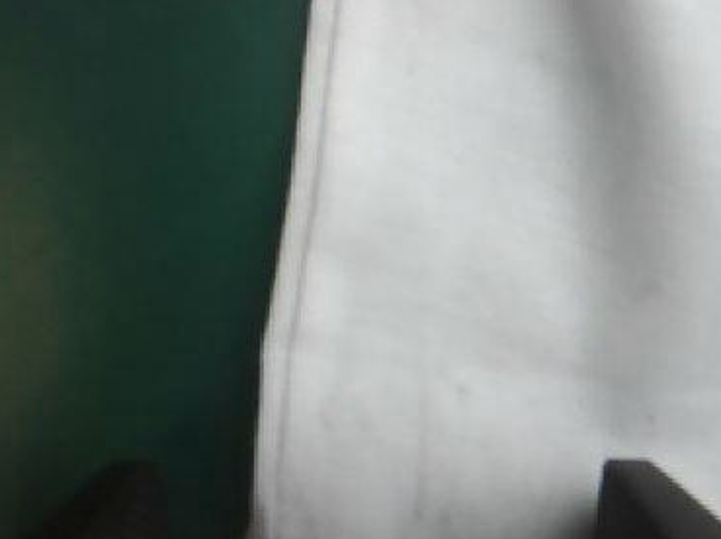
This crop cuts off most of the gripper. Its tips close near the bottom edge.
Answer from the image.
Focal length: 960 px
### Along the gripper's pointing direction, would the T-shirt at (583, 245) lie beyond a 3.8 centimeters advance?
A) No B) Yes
A)

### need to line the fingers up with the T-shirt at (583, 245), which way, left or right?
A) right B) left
A)

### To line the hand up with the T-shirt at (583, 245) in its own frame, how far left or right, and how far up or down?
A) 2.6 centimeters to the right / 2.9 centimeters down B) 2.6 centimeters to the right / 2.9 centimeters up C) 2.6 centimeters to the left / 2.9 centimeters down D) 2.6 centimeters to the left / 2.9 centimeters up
B)

